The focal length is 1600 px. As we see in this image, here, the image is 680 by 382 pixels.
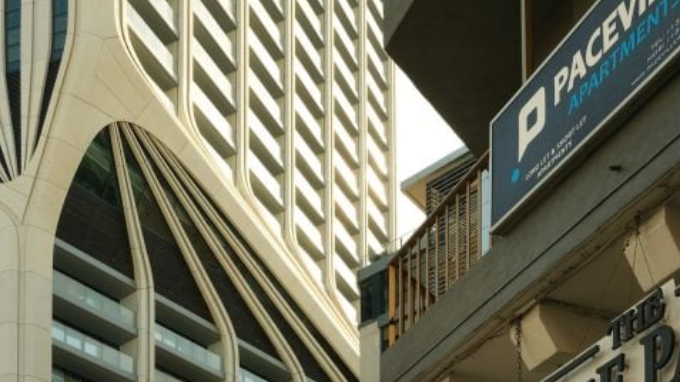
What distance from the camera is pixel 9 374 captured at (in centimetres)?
7251

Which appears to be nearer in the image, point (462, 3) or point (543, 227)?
point (543, 227)

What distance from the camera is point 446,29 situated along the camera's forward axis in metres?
15.1

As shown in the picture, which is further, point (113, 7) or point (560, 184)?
point (113, 7)

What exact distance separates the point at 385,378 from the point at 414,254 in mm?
1361

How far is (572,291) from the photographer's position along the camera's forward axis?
1107 centimetres

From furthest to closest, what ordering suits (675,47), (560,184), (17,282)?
(17,282)
(560,184)
(675,47)

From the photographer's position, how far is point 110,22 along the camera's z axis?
79425mm

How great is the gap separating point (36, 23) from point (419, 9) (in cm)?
6643

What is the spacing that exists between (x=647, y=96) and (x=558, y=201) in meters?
1.46

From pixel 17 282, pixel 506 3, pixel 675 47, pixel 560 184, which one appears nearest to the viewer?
pixel 675 47

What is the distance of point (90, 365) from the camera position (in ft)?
258

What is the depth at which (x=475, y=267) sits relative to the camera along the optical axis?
40.9ft

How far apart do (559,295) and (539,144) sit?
3.50ft

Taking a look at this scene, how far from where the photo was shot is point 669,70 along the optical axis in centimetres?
926

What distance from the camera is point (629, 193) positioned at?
9619 millimetres

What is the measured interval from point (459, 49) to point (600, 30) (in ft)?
17.1

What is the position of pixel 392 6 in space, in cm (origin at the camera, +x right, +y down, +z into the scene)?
(51, -178, 1549)

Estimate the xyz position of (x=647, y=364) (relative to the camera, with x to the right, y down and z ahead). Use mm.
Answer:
(1755, 987, 9045)

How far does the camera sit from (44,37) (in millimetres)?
78679

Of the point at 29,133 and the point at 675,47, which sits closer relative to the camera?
the point at 675,47

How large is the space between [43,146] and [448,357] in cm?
6735

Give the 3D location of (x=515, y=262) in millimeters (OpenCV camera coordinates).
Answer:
(1261, 517, 11463)
